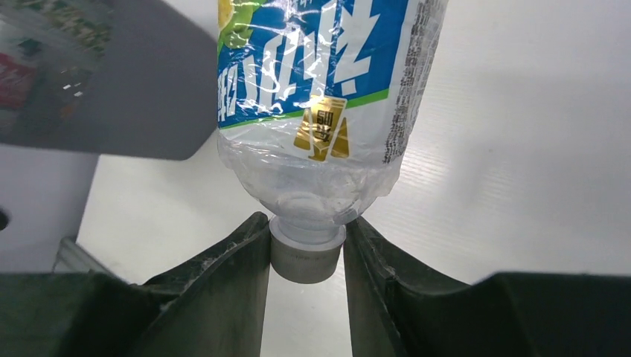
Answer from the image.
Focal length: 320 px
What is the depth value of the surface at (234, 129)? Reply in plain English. Close to 0.095 metres.
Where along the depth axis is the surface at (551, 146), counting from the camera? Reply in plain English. The surface at (551, 146) sits about 0.294 metres away.
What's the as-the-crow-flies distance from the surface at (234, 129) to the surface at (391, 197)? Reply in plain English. That's roughly 0.292 metres.
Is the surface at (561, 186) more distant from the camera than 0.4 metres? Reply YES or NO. NO.
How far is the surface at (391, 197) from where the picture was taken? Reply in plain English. Around 0.363 metres.
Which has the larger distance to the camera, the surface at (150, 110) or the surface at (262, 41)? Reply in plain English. The farther one is the surface at (150, 110).
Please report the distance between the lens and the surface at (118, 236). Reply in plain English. That's 0.613 metres.
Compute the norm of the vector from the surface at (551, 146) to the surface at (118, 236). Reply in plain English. approx 0.690 metres
